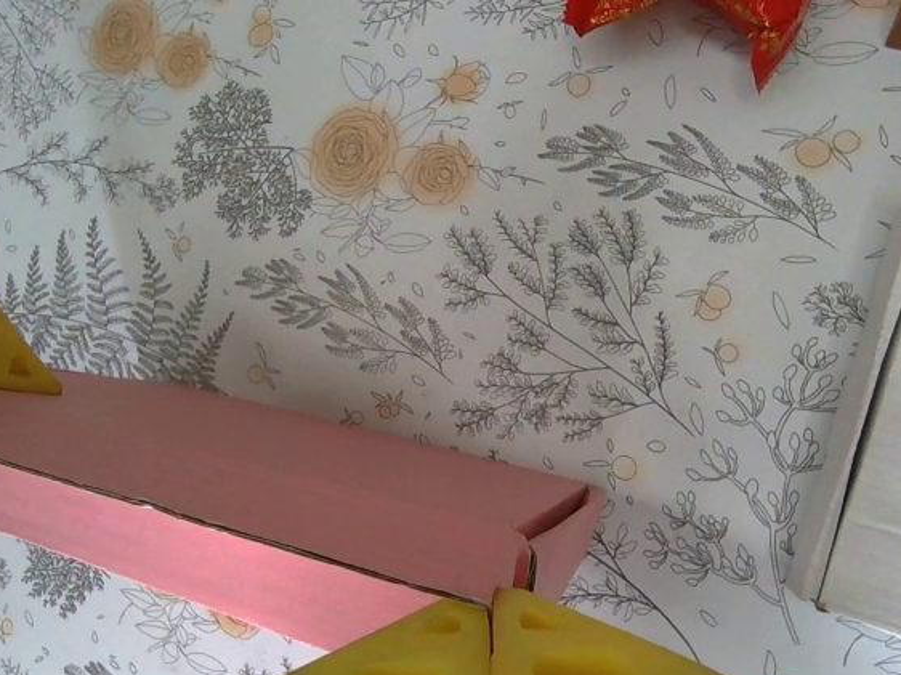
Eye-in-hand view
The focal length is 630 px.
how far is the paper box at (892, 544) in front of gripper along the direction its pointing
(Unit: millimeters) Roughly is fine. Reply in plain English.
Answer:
Close to 71mm.
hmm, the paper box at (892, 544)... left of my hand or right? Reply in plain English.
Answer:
Right, no doubt.
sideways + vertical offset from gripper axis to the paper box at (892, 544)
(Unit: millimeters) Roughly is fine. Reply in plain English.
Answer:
Move 117mm right and 45mm down.
